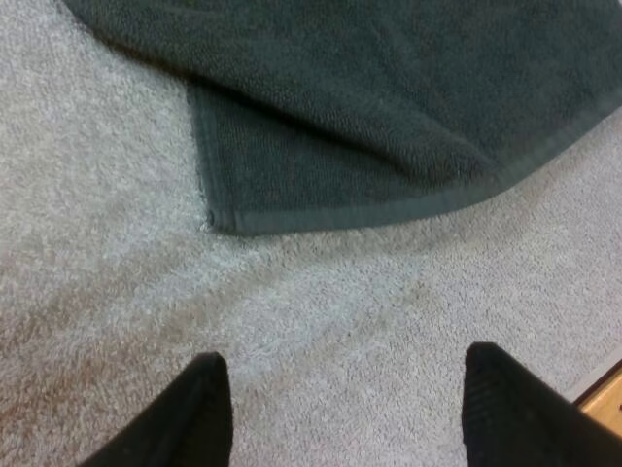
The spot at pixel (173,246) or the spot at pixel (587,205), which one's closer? The spot at pixel (173,246) is closest.
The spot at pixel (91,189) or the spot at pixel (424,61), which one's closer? The spot at pixel (91,189) is closest.
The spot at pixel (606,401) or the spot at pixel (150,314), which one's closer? The spot at pixel (150,314) is closest.
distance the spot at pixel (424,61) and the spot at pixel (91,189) roughly 18.1 cm
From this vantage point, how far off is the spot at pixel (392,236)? About 30.1 cm.
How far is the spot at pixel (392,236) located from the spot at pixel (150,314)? I get 12.3 cm.
